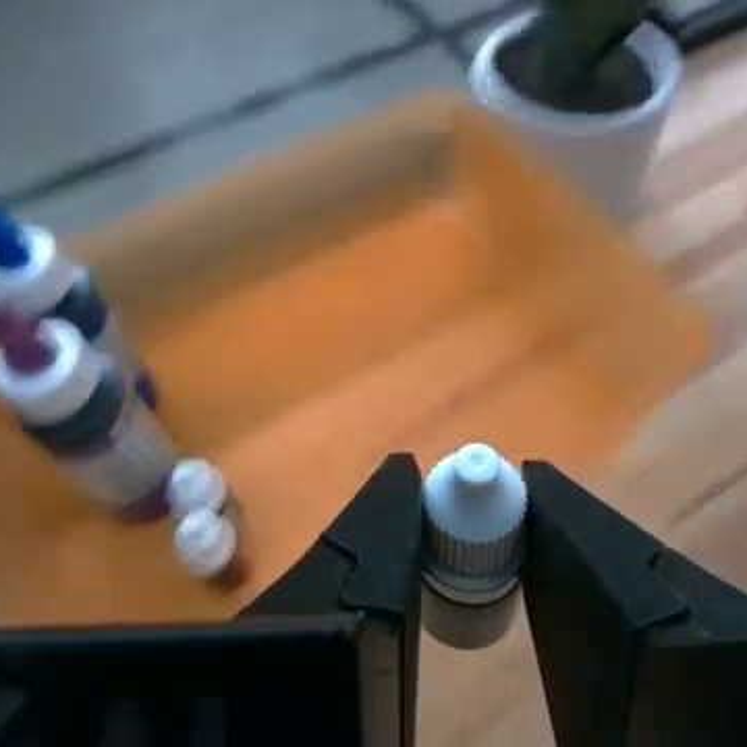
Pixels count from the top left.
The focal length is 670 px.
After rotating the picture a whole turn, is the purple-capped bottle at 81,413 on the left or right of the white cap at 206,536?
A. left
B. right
A. left
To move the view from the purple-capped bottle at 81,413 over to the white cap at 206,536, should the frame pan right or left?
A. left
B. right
B. right
